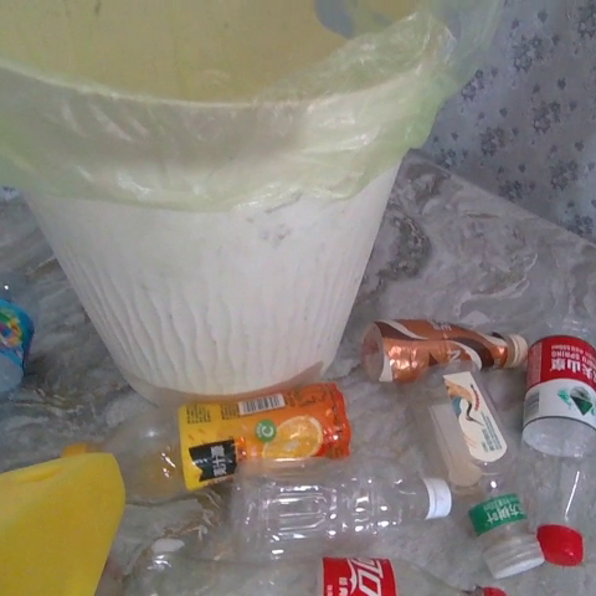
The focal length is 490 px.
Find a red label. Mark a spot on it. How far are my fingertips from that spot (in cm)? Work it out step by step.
Where the fingertips would meet: at (364, 481), depth ≈ 9.3 cm
Red label: at (358, 577), depth ≈ 30.0 cm
Ahead = object depth - fingertip depth = 30.0 - 9.3 = 20.7 cm
Right of the fingertips ≈ -0.1 cm
Down from the fingertips ≈ 13.8 cm
Total distance = √(ahead² + right² + down²) = √(20.7² + (-0.1)² + 13.8²) = 24.9 cm
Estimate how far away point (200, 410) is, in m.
0.358
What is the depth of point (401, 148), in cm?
24.5
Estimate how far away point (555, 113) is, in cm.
65.6
